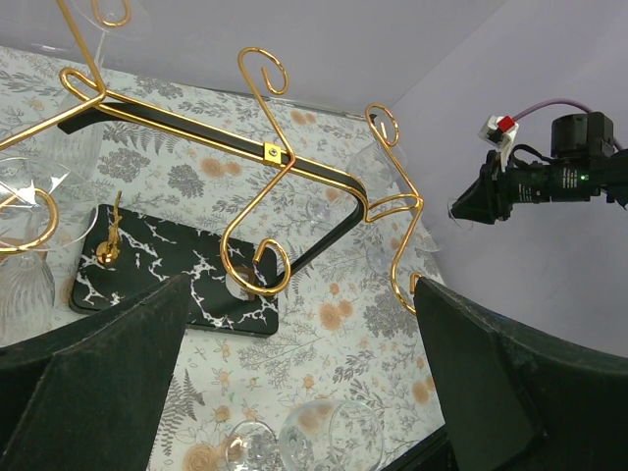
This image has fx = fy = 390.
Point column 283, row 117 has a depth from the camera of 82 cm.
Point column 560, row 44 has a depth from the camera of 72 cm.
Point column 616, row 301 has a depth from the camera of 68 cm.
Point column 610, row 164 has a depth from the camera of 48 cm.
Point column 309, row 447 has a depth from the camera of 51 cm.
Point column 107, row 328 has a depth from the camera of 9 cm.
